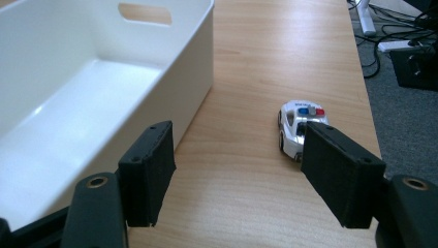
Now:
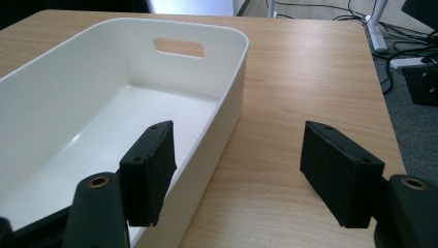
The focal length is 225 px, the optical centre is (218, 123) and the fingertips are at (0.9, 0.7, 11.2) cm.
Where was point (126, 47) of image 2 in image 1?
[89, 15]
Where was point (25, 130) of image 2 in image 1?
out of view
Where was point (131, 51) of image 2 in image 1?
[95, 19]
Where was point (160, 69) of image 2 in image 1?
[128, 40]
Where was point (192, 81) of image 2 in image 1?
[162, 52]
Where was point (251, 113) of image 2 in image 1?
[223, 84]
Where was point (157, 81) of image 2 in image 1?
[125, 53]
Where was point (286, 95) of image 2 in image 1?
[262, 67]
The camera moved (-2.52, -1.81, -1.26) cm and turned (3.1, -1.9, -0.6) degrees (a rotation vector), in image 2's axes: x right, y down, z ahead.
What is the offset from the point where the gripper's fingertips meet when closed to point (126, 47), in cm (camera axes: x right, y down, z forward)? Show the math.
In image 1: (89, 15)
Lens distortion: small
With the camera's turn undone = (89, 15) rotated by (-3.1, 1.9, 0.6) degrees = (103, 30)
Disparity in x = 103 - 126 = -23 px
Pixels from centre = 103 - 218 = -115 px
Depth = (focal length · move right - pixels from centre · move ahead) / disparity = (225 · (-2.52) - (-115) · (-1.26)) / (-23) = (-567 - 144.9) / (-23) = -711.9 / (-23) = 31.0 cm
Right of the camera ≈ -12.8 cm
Down from the camera ≈ -10.6 cm
From the fingertips = (right, down, depth) - fingertips = (-12.8, -10.6, 31.0) - (0.9, 0.7, 11.2) = (-13.7, -11.3, 19.8) cm
Between the fingers? no
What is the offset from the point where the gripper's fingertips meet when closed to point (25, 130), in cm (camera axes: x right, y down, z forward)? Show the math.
In image 1: out of view, so can't triangulate
Estimated depth ≈ 23.2 cm
Right of the camera ≈ -20.1 cm
Down from the camera ≈ 0.7 cm
From the fingertips = (right, down, depth) - fingertips = (-20.1, 0.7, 23.2) - (0.9, 0.7, 11.2) = (-21.0, 0.0, 12.0) cm
Between the fingers? no
